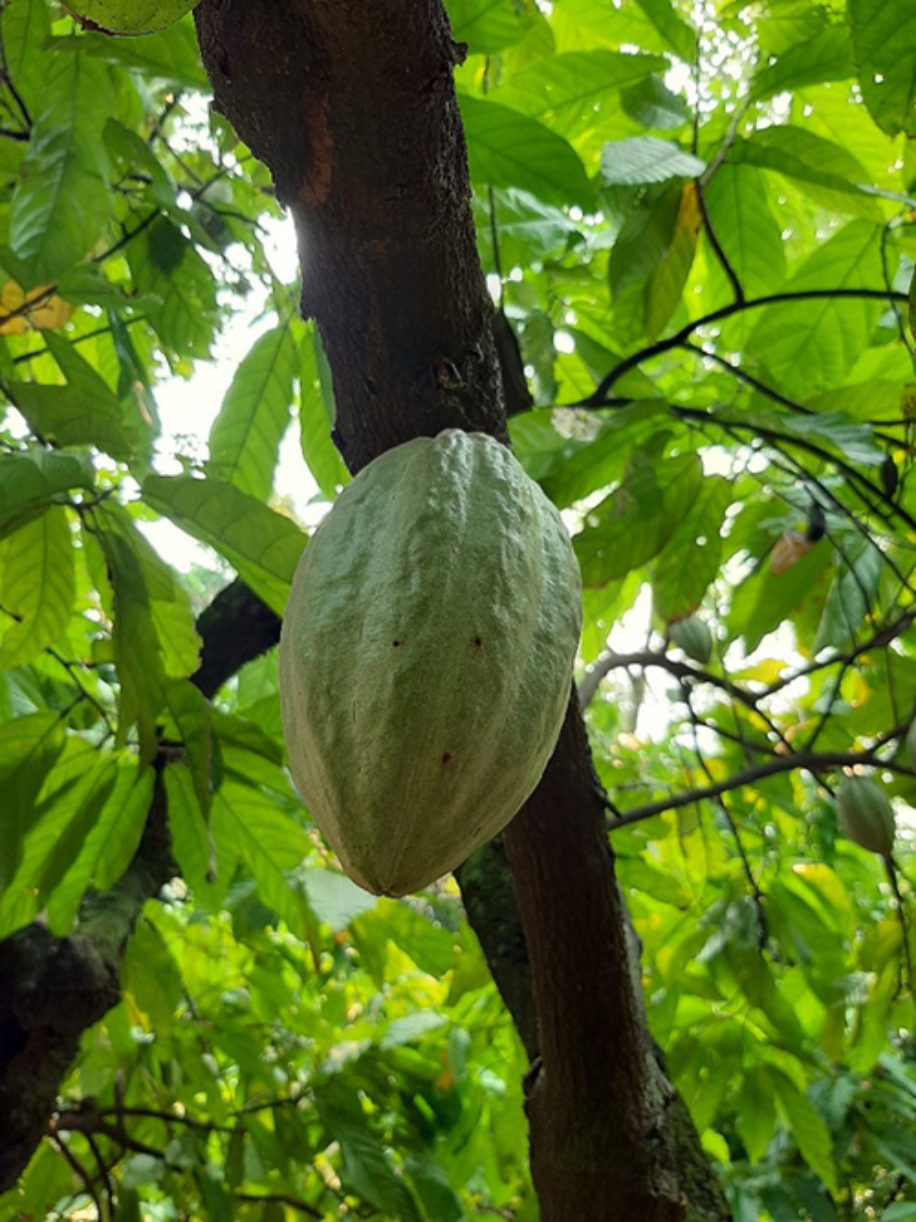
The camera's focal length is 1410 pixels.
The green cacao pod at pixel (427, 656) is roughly 4.2 inches across.
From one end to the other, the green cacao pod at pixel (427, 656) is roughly 6.7 inches.
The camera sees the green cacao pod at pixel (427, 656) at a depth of 19.6 inches.
